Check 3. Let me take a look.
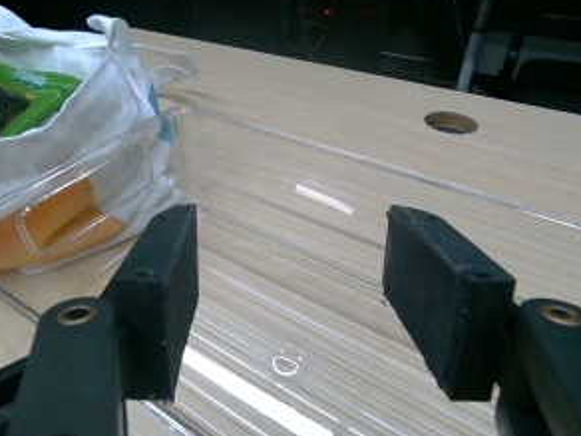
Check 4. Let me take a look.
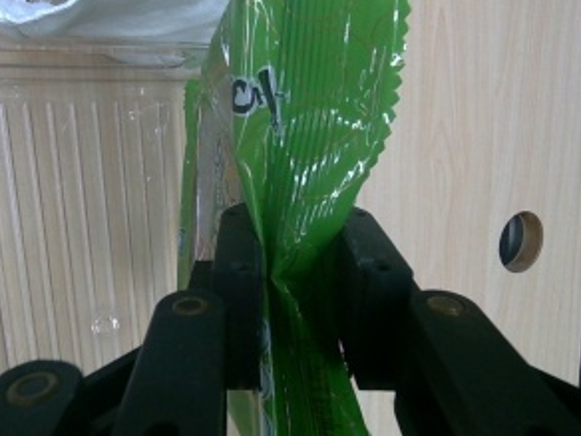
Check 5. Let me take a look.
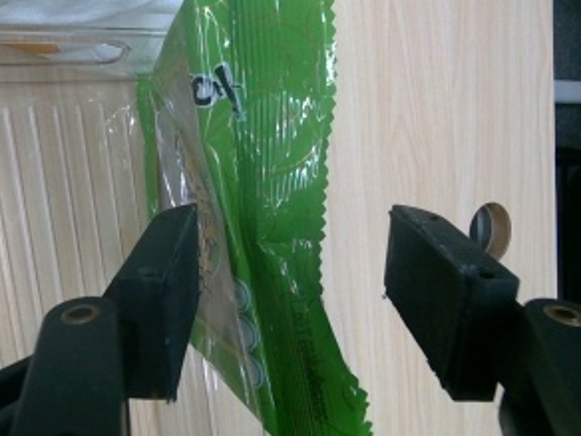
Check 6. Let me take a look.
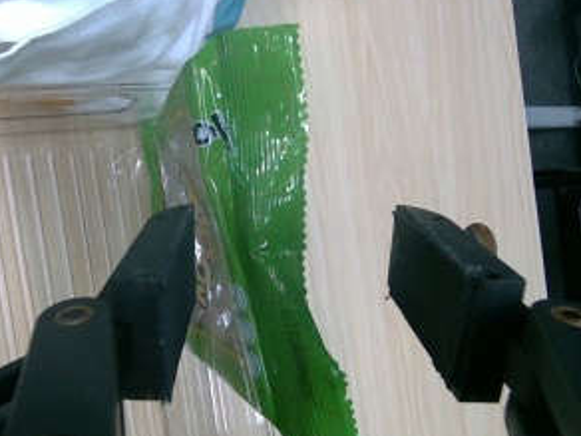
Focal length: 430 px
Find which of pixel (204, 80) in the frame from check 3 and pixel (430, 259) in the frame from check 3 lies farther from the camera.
Pixel (204, 80) in the frame from check 3
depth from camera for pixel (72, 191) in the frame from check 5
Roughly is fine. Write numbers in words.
Two hundred two millimetres
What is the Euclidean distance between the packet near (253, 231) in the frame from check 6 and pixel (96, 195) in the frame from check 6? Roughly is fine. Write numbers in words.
One hundred forty-six millimetres
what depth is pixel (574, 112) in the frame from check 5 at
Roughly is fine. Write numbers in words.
One thousand three hundred seventy-nine millimetres
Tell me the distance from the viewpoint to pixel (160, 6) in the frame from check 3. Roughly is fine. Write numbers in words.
One thousand seven hundred four millimetres
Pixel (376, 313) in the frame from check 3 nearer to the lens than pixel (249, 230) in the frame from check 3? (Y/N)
Y
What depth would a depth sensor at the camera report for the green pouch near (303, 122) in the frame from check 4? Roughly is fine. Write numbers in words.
Sixty-seven millimetres
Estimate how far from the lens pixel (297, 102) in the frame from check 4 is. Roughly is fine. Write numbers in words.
Sixty-seven millimetres
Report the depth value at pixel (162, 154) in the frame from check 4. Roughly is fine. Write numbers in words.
Two hundred twenty-five millimetres
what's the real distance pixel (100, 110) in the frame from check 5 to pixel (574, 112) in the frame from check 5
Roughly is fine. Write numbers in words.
One thousand five hundred thirty-seven millimetres
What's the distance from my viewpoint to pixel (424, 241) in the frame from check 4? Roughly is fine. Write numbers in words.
Three hundred eleven millimetres
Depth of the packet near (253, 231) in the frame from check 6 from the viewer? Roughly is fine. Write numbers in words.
One hundred seventeen millimetres
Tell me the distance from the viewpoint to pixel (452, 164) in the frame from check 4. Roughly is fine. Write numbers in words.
Three hundred twelve millimetres
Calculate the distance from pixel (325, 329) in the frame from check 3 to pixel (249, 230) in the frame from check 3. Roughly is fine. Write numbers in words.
Ninety-three millimetres
